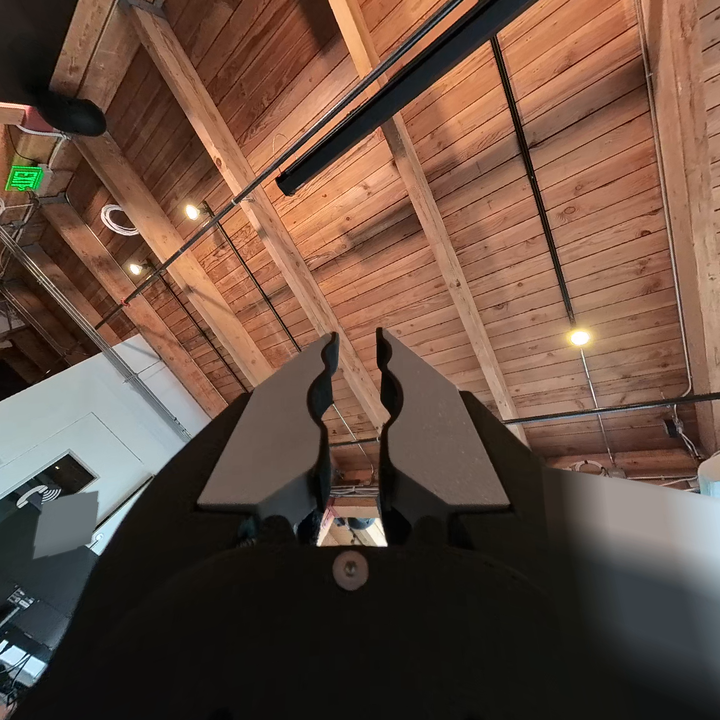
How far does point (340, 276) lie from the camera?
2737mm

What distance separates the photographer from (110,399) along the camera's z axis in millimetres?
3871

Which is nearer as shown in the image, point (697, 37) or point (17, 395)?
point (697, 37)

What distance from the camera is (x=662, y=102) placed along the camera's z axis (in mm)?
1459

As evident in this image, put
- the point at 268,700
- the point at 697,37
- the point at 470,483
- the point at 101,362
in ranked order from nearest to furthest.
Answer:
1. the point at 268,700
2. the point at 470,483
3. the point at 697,37
4. the point at 101,362

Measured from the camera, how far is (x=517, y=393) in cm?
271.9

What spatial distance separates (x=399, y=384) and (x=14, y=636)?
1.903m

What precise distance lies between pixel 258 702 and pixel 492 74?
248.6 cm

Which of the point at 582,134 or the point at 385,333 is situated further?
the point at 582,134

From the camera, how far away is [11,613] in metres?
1.106

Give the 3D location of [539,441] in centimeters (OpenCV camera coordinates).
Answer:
(171.1, 77.4, 288.0)

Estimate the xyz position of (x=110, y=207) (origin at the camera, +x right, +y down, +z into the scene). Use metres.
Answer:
(-2.342, -1.429, 2.839)

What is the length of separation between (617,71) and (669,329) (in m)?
1.571

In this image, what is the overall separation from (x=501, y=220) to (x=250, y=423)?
2423 mm

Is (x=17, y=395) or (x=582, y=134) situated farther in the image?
(x=17, y=395)

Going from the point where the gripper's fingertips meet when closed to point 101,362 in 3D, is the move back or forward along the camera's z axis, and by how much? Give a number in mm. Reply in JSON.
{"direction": "forward", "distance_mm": 3744}

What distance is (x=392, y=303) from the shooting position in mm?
2692

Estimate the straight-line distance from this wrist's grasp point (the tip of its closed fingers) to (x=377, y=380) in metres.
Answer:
3.078

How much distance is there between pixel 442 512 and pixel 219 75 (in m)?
3.240

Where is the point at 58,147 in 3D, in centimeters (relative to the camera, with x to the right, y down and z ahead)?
(-275.9, -194.3, 276.3)

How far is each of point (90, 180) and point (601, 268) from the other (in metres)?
4.801

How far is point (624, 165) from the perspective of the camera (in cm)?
171.5

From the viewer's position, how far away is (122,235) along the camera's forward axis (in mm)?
3510

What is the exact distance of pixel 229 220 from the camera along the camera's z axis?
2.863 m

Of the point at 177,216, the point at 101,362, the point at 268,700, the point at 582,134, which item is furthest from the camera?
the point at 101,362

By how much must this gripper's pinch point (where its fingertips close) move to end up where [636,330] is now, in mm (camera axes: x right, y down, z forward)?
(1945, -192, 1968)

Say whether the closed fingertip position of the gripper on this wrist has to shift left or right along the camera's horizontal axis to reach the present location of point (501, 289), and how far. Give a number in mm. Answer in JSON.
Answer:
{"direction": "right", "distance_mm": 1079}
